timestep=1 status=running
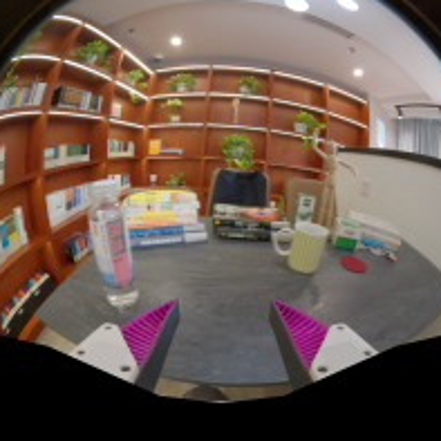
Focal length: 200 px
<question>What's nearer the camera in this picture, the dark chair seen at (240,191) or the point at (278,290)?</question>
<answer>point at (278,290)</answer>
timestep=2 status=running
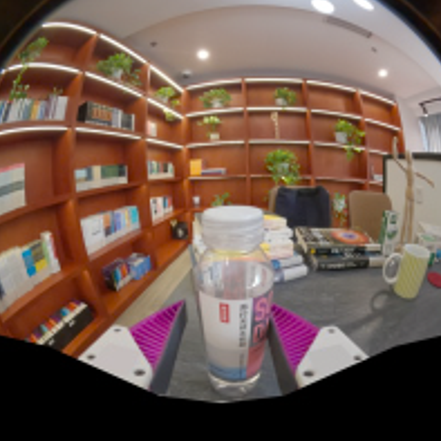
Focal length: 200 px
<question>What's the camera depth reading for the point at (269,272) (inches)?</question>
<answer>4.5</answer>
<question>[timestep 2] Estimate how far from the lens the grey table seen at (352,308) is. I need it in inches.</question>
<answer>10.1</answer>
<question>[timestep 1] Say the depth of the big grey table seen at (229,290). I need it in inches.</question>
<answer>13.5</answer>
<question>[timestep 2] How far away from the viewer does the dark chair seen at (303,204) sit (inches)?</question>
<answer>40.7</answer>
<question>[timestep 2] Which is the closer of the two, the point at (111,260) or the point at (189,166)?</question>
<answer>point at (111,260)</answer>
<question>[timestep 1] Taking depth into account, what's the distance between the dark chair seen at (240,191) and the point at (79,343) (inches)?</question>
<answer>44.4</answer>
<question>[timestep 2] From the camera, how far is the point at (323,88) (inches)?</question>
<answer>75.4</answer>
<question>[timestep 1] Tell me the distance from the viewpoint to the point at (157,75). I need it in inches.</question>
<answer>84.8</answer>
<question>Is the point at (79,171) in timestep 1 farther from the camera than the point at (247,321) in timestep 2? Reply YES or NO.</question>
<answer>YES</answer>
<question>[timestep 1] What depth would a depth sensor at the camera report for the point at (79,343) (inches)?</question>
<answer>6.7</answer>
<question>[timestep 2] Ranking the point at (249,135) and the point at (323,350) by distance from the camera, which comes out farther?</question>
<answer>point at (249,135)</answer>
